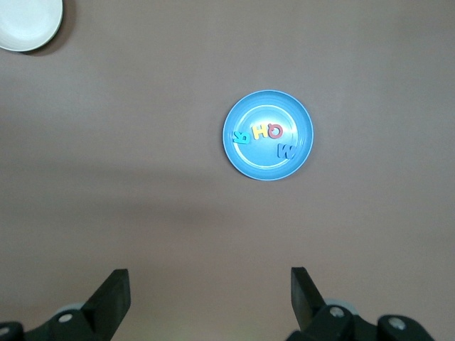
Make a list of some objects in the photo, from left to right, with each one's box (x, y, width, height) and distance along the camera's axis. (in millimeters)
- white plate: [0, 0, 63, 52], 599 mm
- blue plate: [223, 90, 91, 90], 617 mm
- blue letter w: [278, 144, 18, 15], 621 mm

